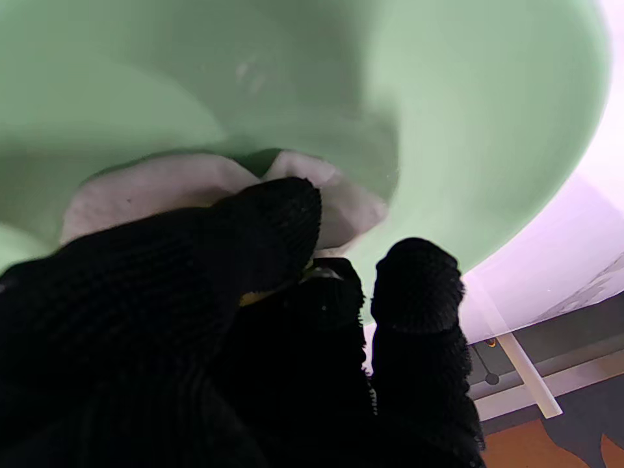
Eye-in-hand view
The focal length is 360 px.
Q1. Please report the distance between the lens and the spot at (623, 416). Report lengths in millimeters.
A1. 500 mm

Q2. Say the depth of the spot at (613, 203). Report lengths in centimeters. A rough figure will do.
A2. 22 cm

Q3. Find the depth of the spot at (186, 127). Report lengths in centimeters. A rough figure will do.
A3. 8 cm

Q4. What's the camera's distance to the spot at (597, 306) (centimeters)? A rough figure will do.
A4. 56 cm

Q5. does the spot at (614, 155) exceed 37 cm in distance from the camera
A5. No

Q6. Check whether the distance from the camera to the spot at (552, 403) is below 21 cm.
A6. No

